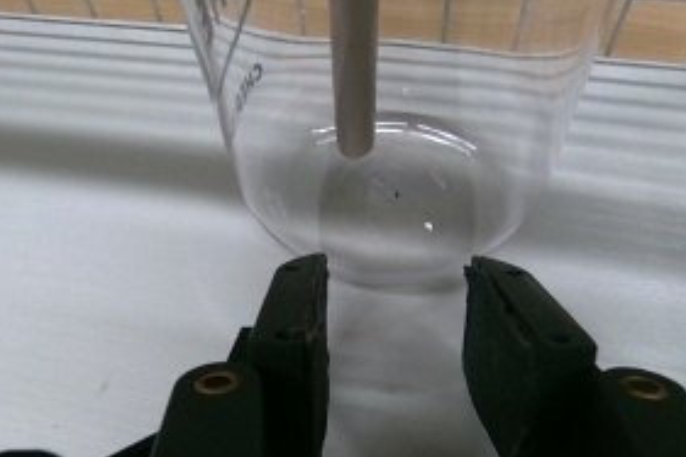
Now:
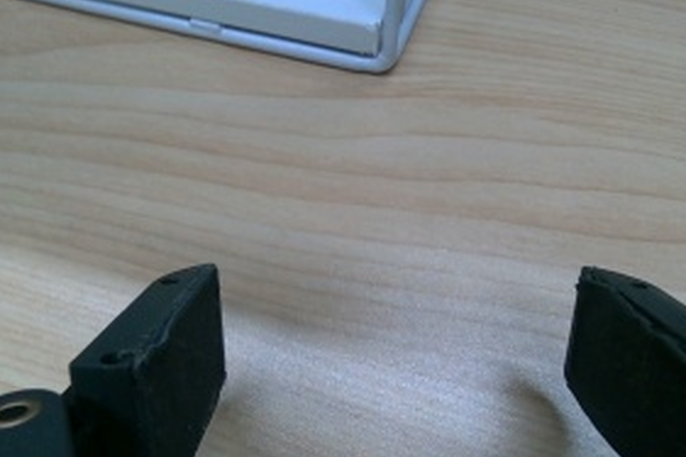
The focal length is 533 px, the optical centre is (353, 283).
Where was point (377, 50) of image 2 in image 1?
out of view
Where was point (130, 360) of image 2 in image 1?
on the gripper
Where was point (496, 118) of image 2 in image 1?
out of view
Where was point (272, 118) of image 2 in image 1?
out of view
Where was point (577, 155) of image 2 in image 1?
out of view
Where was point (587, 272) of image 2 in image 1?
on the gripper
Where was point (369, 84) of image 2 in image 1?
out of view
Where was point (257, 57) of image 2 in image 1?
out of view
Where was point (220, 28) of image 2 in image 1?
out of view
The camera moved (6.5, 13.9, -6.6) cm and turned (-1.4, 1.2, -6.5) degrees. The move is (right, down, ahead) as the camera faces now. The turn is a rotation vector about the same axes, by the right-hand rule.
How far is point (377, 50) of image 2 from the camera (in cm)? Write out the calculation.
Same point in image 1: out of view, so can't triangulate
Estimated depth ≈ 15.5 cm
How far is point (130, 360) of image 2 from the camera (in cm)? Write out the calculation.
Same point in image 1: it moves with the camera, so can't triangulate
Estimated depth ≈ 6.4 cm
